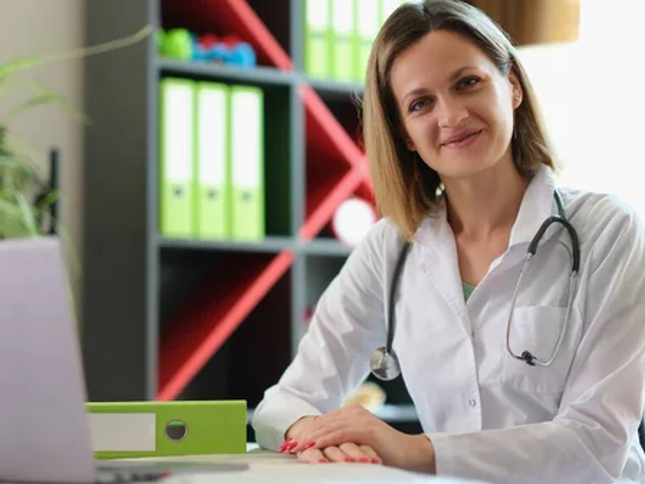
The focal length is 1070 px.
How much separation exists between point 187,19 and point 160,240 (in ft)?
2.35

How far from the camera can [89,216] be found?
2.84 meters

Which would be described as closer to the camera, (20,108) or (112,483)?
(112,483)

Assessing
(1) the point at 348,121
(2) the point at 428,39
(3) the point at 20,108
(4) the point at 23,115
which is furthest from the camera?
(1) the point at 348,121

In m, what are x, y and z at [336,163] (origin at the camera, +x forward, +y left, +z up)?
(3.16, -0.04, 0.23)

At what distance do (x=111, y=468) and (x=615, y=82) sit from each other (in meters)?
2.24

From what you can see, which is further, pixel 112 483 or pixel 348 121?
pixel 348 121

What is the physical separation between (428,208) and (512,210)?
0.51 ft

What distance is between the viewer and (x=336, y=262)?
11.0 ft

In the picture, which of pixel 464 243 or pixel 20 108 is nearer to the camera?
pixel 464 243

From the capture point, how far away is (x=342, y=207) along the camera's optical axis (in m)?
3.06

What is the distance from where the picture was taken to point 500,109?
167 centimetres

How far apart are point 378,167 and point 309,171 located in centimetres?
140

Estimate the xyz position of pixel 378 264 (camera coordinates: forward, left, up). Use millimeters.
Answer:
(1809, -94, -39)

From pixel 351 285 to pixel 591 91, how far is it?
54.9 inches

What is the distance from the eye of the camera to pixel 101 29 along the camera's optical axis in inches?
112

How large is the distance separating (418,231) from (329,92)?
1.29 meters

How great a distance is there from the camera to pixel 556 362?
5.11ft

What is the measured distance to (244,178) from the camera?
2759mm

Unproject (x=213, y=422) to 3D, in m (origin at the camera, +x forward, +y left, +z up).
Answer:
(1.39, 0.14, -0.23)

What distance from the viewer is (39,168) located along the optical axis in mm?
2783

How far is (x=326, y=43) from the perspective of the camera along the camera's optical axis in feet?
9.65

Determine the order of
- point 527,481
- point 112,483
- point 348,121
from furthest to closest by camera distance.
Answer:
point 348,121 → point 527,481 → point 112,483
